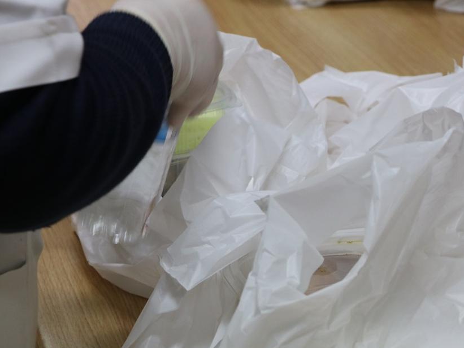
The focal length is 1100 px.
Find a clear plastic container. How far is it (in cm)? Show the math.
Position in the image: (150, 177)
Edge pixels: (96, 235), (230, 90)
Apparent size = sqrt((230 - 96)**2 + (235 - 90)**2) = 197 px
Real size ~ 19.0 cm
Depth = focal length * real size / apparent size = 1100 * 19.0 / 197 = 106.1 cm
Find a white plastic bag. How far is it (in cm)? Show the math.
Position in the image: (222, 162)
Edge pixels: (107, 279), (297, 85)
Apparent size = sqrt((297 - 107)**2 + (279 - 85)**2) = 272 px
Real size ~ 25.9 cm
Depth = focal length * real size / apparent size = 1100 * 25.9 / 272 = 104.7 cm
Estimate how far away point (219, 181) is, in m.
1.012
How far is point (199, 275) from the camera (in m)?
0.926
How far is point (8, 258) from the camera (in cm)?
91.9
